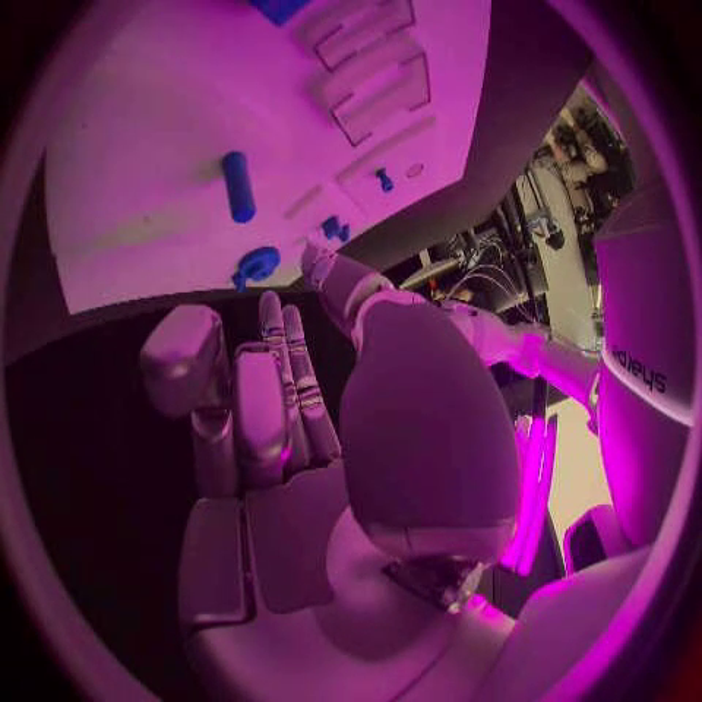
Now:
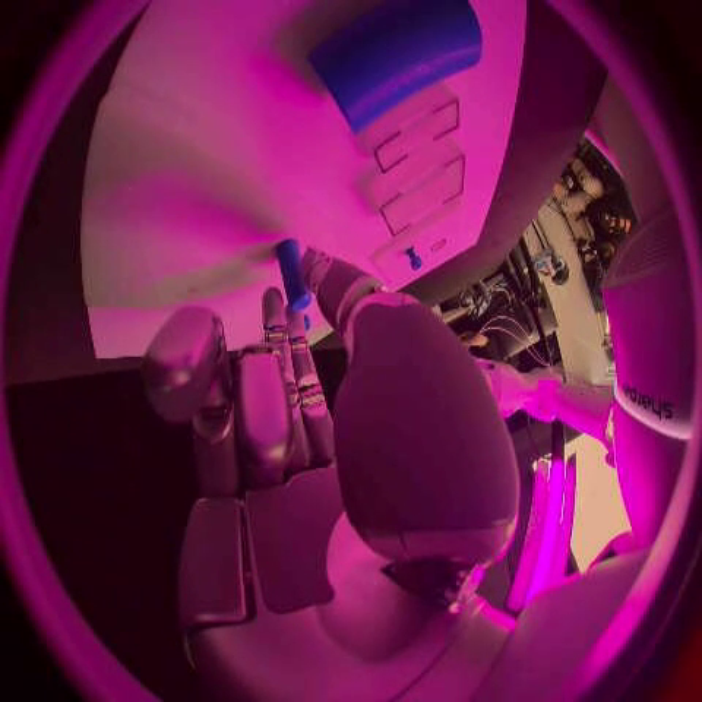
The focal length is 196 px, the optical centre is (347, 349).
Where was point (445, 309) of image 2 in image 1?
[434, 257]
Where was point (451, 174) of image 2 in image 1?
[413, 78]
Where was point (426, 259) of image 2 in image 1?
[401, 186]
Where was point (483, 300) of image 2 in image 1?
[474, 253]
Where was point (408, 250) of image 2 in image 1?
[379, 172]
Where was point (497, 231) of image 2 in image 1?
[485, 169]
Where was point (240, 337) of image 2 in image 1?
[207, 273]
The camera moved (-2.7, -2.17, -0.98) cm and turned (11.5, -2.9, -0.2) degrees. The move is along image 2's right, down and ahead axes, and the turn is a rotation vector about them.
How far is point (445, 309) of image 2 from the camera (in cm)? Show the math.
Same point in image 1: (434, 257)
Lens distortion: too large to triangulate
Estimated depth ≈ 157.9 cm
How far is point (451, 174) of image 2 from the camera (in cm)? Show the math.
Same point in image 1: (413, 78)
Lens distortion: too large to triangulate
Estimated depth ≈ 10.6 cm
